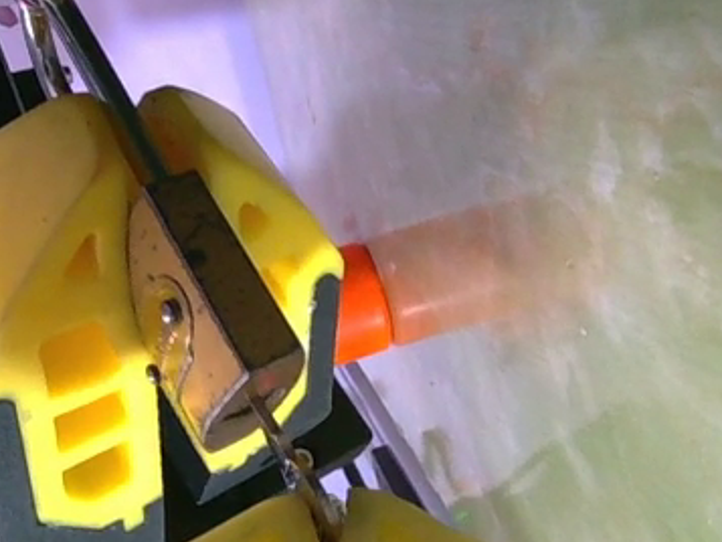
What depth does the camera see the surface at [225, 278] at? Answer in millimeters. About 86 millimeters from the camera.
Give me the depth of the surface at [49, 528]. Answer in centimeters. The camera is 11.2 centimeters from the surface at [49, 528].
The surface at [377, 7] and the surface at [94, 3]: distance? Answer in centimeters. They're about 46.0 centimeters apart.
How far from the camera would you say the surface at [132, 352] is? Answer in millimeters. I'd estimate 104 millimeters.
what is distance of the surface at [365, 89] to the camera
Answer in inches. The surface at [365, 89] sits about 11.0 inches away.
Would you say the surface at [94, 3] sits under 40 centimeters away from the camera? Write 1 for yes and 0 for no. 0
